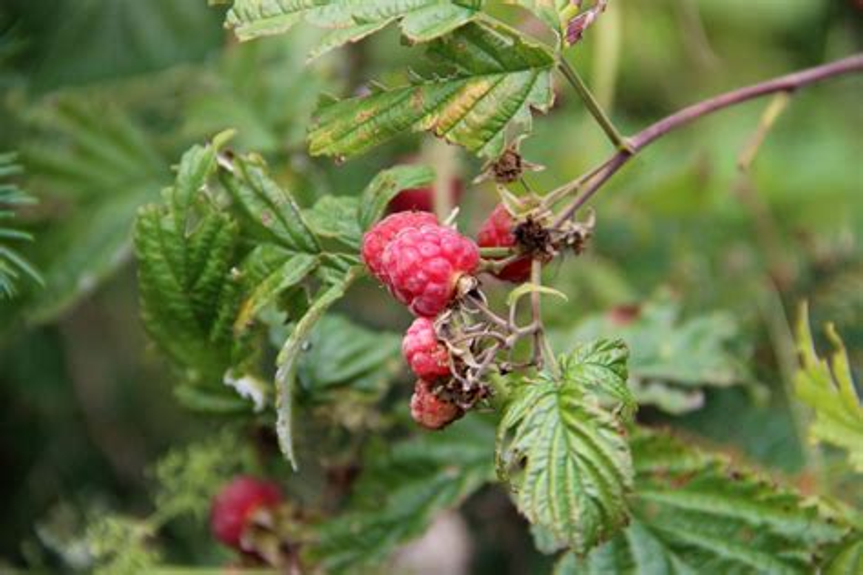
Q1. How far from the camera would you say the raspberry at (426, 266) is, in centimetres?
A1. 32.4 centimetres

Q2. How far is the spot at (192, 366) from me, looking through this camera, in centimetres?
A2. 39.2 centimetres

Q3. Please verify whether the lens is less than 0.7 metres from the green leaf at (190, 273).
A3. yes

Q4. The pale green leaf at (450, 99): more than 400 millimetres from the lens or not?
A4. no

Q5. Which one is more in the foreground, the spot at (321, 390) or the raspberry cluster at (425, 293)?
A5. the raspberry cluster at (425, 293)

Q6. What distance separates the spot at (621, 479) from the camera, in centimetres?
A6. 32.1 centimetres

